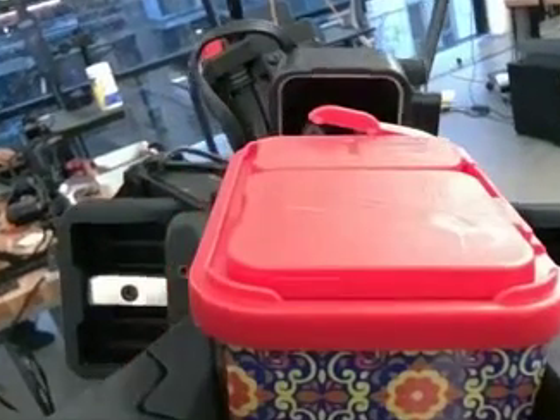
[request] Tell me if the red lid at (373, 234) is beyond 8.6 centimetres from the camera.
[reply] No.
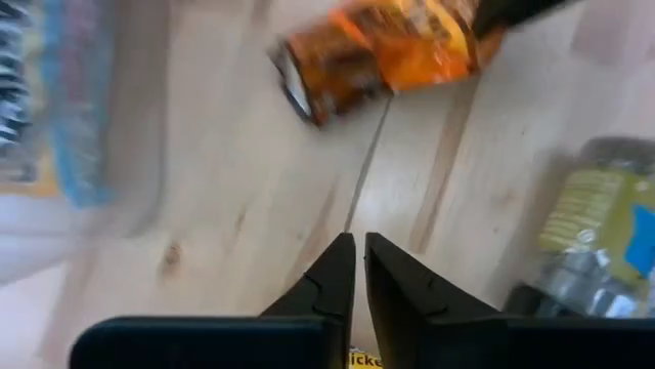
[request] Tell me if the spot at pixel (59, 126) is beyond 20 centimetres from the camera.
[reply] No.
